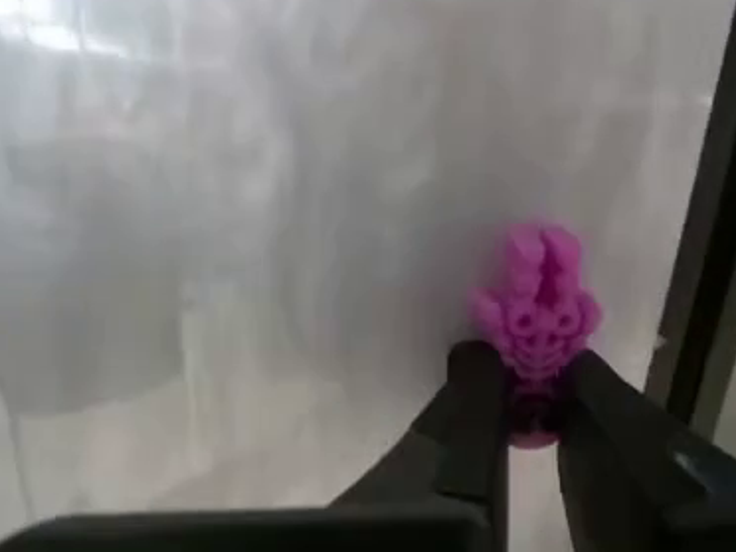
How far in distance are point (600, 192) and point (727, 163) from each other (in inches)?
0.97

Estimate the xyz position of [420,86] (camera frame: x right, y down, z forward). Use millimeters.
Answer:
(8, -28, 94)

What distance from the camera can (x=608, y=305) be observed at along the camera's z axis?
115 mm

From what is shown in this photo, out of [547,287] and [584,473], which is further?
[547,287]

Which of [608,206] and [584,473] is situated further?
[608,206]

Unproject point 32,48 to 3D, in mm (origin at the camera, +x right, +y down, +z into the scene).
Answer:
(-42, -29, 88)

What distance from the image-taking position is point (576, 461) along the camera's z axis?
8.1 cm

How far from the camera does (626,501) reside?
62 millimetres

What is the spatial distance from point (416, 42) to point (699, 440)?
0.213ft

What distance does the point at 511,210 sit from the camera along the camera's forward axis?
104mm

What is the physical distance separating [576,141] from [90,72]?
0.071m

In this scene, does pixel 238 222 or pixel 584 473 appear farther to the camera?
pixel 238 222

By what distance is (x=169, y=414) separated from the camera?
0.370 ft

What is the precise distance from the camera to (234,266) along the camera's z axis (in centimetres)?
10.3

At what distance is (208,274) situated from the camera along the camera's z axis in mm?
103

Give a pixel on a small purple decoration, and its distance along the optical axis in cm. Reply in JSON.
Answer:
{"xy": [531, 319], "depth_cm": 9.6}

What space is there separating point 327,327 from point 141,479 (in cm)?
4.2

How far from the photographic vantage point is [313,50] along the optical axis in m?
0.091
